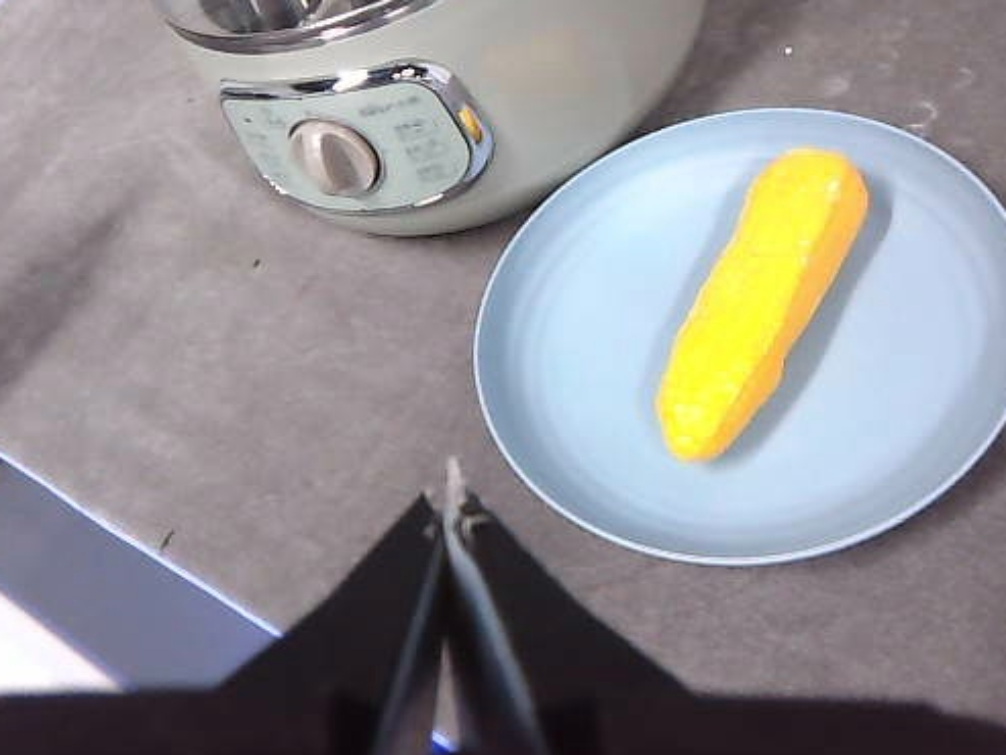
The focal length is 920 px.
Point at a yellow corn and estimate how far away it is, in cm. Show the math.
Pixel: (807, 205)
Edge pixels: (681, 455), (832, 154)
Size in the image = √((832 − 681)² + (455 − 154)²) = 337 px
Physical size ≈ 12.9 cm
Depth = focal length × physical size / size in the image = 920 × 12.9 / 337 = 35.2 cm
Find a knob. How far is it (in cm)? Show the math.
Pixel: (331, 149)
Edge pixels: (304, 121), (367, 191)
Size in the image = √((367 − 304)² + (191 − 121)²) = 94 px
Physical size ≈ 3.9 cm
Depth = focal length × physical size / size in the image = 920 × 3.9 / 94 = 38.2 cm
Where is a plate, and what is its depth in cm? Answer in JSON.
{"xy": [907, 370], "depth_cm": 32.7}
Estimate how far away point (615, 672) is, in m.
0.083
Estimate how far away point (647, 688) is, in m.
0.079
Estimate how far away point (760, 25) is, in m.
0.456
